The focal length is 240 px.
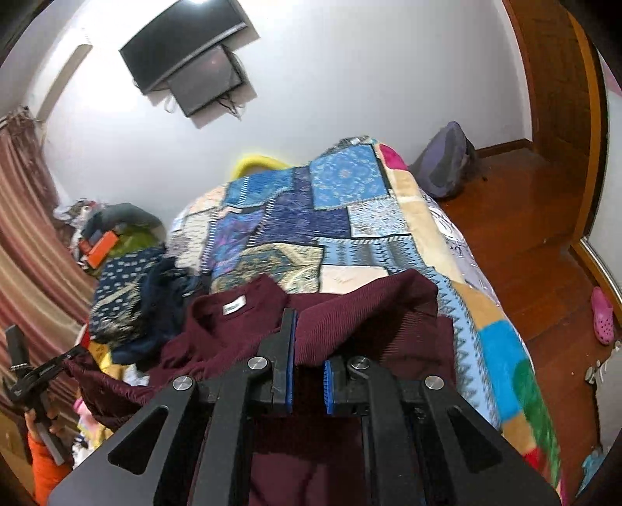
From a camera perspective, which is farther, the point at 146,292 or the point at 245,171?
the point at 245,171

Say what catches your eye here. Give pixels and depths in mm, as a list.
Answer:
- bed (389,218): 508 mm

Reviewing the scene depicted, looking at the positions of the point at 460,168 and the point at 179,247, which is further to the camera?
the point at 460,168

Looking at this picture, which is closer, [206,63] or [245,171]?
[206,63]

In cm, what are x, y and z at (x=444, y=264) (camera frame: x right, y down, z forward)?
(26.6, 1.1, 39.2)

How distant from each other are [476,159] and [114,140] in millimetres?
2404

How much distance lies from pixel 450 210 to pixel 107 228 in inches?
83.55

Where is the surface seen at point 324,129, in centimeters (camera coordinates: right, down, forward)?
(12.6, -76.1, 125.9)

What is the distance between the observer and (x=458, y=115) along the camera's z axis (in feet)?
3.682

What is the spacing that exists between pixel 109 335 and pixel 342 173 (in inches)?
27.26

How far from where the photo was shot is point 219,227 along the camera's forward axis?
658 mm

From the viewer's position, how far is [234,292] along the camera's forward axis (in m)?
0.373

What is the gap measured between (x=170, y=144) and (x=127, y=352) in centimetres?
136.3

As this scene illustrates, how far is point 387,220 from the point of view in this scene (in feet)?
1.647

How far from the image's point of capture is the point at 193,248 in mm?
645

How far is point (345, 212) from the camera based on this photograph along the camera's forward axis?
22.49 inches

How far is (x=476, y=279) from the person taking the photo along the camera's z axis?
41.5 centimetres

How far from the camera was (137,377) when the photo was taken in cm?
43.9
